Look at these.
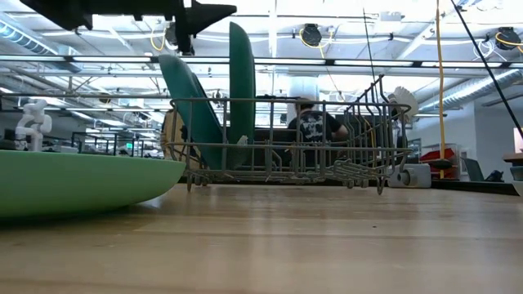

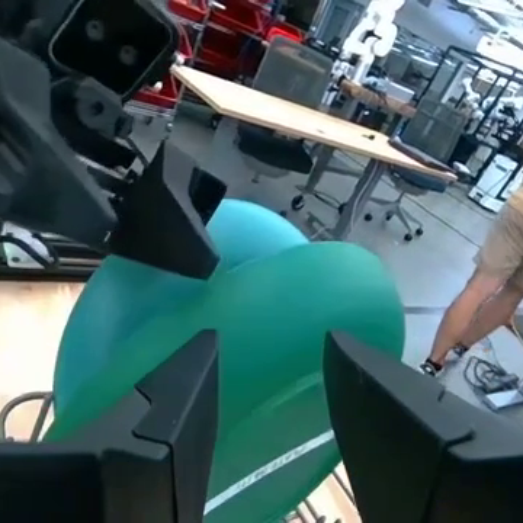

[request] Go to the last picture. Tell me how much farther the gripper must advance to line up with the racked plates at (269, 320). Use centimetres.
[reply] 6.0
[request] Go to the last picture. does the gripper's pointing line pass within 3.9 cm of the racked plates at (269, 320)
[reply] Yes.
